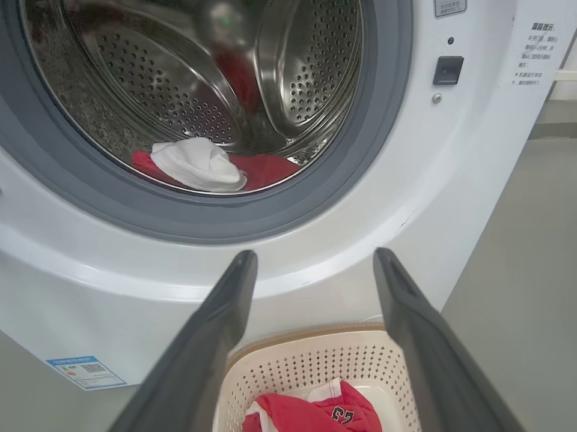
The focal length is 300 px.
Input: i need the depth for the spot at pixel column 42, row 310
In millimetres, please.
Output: 337 mm
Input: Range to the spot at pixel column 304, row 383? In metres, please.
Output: 0.47 m
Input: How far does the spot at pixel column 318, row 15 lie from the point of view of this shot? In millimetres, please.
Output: 436 mm
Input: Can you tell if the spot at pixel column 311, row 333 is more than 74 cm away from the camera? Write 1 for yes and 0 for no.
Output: 0
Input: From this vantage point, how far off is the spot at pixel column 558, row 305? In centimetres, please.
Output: 54 cm
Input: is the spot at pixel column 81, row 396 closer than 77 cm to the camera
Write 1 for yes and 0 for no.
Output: 1
